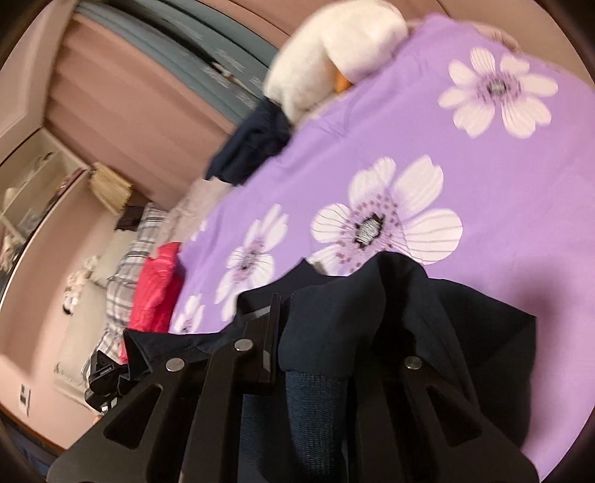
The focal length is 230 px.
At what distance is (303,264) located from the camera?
34.0 centimetres

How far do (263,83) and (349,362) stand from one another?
4.265 ft

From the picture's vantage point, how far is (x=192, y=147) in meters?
1.272

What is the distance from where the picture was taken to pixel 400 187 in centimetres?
27.4

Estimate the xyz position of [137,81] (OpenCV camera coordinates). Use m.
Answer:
(-0.944, -0.974, 0.869)

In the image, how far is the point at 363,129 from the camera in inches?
16.31

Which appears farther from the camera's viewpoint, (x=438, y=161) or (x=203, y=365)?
(x=438, y=161)

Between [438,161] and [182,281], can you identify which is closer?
[438,161]

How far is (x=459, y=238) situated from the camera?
7.00 inches

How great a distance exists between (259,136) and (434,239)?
1.520 feet

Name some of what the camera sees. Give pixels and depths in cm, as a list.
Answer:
- red garment (156, 294): 73.7 cm

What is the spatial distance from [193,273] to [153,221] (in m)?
0.779

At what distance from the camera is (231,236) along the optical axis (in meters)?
0.656

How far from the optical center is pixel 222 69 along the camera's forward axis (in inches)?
36.98

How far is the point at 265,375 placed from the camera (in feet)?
0.224

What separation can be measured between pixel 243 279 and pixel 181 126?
119.5 centimetres

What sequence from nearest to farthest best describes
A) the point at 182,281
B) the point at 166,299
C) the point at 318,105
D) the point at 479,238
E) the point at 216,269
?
the point at 479,238 < the point at 318,105 < the point at 216,269 < the point at 166,299 < the point at 182,281

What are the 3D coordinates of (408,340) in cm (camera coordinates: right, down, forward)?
(4.4, 3.8, 7.5)
